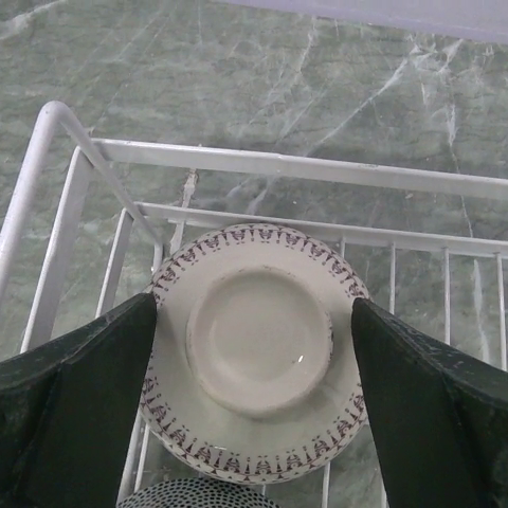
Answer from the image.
how far left or right do the fingers have to go to be in line with the dish rack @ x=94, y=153
No need to be exact.

6 centimetres to the left

find the forward offset of the dish rack from the fingertips along the tool axis
No need to be exact.

4 centimetres

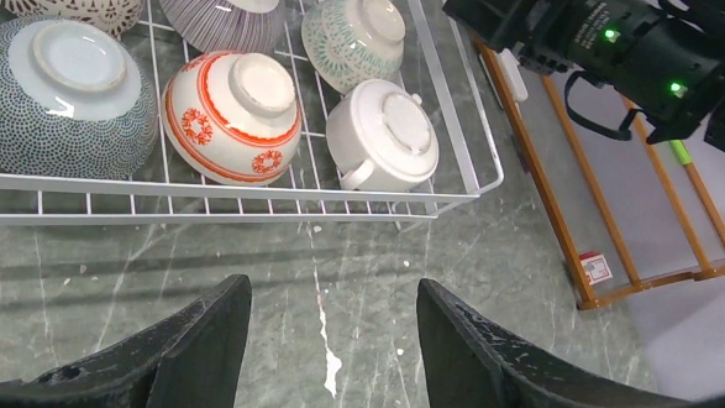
how far left or right do the fingers have to go to be in line with the rack @ x=45, y=205
No need to be exact.

20 centimetres to the left

find the forward offset of the blue-dotted grey bowl @ x=53, y=100 from the fingertips along the tool axis
No need to be exact.

14 centimetres

